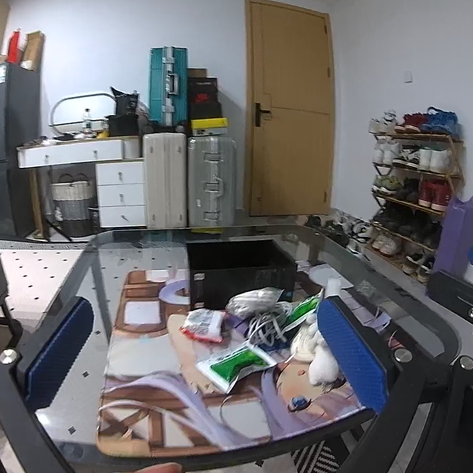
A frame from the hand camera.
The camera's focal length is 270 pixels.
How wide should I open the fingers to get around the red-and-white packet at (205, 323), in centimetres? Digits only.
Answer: 5.1
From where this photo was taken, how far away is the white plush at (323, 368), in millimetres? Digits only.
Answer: 246
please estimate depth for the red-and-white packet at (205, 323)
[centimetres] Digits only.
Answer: 33.4
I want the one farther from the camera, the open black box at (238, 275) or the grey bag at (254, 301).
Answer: open black box
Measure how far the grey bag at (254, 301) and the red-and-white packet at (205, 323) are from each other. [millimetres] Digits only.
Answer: 75
